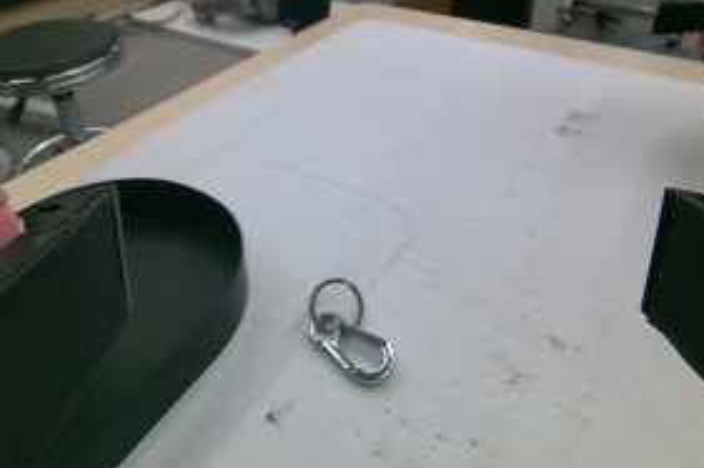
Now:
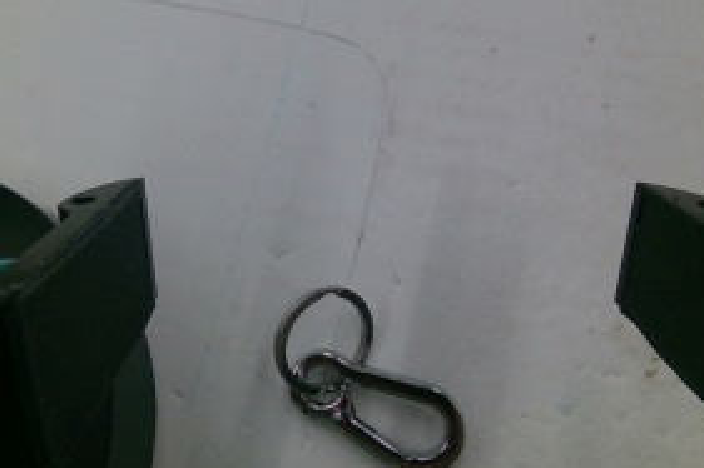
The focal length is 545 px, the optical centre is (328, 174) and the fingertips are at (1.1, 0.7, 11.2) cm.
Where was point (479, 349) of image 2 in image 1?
[418, 344]
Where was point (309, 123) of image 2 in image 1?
[364, 234]
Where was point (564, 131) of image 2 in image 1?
[500, 268]
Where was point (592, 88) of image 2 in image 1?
[523, 254]
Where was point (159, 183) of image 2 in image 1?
[279, 239]
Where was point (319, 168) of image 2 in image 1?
[362, 252]
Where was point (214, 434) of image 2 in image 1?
[264, 340]
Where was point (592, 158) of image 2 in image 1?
[511, 282]
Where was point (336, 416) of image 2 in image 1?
[327, 343]
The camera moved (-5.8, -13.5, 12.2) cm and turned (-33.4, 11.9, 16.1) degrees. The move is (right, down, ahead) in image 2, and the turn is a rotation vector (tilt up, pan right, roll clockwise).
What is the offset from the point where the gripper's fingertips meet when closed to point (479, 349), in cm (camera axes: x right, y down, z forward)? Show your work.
Match in image 1: (418, 344)
Lens distortion: small
Corrected for the turn = (418, 344) rotated by (33.4, -11.9, -16.1) degrees = (300, 5)
Disparity in y = 5 − 349 = -344 px
Pixels from centre = 5 − 174 = -169 px
Depth = (focal length × move down − pixels from centre × move ahead) ÷ disparity = (545 × (-13.5) − (-169) × 12.2) ÷ (-344) = (-7357.5 − (-2061.8)) ÷ (-344) = -5295.7 ÷ (-344) = 15.4 cm
Right of the camera = (x − centre x) × depth ÷ focal length = (479 − 328) × 15.4 ÷ 545 = 4.3 cm
Down from the camera = (y − centre y) × depth ÷ focal length = (349 − 174) × 15.4 ÷ 545 = 4.9 cm
Offset = (right, down, depth) − fingertips = (4.3, 4.9, 15.4) − (1.1, 0.7, 11.2) = (3.2, 4.2, 4.2) cm
If I closed now, would that point be between the fingertips? no
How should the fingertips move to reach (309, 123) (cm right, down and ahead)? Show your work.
Match in image 1: (364, 234)
Lens distortion: small
Corrected for the turn = (364, 234) rotated by (33.4, -11.9, -16.1) degrees = (213, -99)
Disparity in y = -99 − 123 = -222 px
Pixels from centre = -99 − 174 = -273 px
Depth = (focal length × move down − pixels from centre × move ahead) ÷ disparity = (545 × (-13.5) − (-273) × 12.2) ÷ (-222) = (-7357.5 − (-3330.6)) ÷ (-222) = -4026.9 ÷ (-222) = 18.1 cm
Right of the camera = (x − centre x) × depth ÷ focal length = (309 − 328) × 18.1 ÷ 545 = -0.6 cm
Down from the camera = (y − centre y) × depth ÷ focal length = (123 − 174) × 18.1 ÷ 545 = -1.7 cm
Offset = (right, down, depth) − fingertips = (-0.6, -1.7, 18.1) − (1.1, 0.7, 11.2) = (-1.7, -2.4, 6.9) cm
If I closed now, would that point be between the fingertips? no
